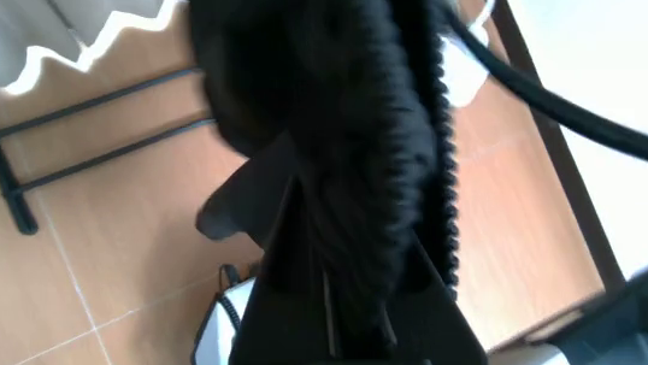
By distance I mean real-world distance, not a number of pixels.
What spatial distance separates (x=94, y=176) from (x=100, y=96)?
0.235 meters

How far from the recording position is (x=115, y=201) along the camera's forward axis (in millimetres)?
1097

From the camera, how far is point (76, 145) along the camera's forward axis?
3.569 feet

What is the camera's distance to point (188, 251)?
1.133 m

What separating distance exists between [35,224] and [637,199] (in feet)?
6.097

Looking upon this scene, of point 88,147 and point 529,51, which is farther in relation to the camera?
point 529,51

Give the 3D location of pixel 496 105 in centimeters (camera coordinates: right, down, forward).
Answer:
(64.0, -28.8, 150.8)

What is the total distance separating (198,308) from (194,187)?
0.356 metres

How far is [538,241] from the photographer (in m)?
1.475

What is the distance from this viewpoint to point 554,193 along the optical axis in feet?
5.000

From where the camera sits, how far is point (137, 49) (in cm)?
117.0

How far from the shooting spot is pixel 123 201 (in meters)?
1.103

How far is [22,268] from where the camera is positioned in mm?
1005

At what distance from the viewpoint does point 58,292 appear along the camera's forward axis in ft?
3.348

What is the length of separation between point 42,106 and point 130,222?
410 mm

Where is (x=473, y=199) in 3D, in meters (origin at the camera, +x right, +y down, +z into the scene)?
(0.526, 0.059, 1.424)

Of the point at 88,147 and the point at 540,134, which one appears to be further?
the point at 540,134

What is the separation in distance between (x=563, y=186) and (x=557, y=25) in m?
0.579

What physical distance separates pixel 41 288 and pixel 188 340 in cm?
41.6

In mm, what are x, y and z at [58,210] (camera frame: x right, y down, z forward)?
(-739, 77, 1052)

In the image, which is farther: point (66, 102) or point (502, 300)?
point (502, 300)
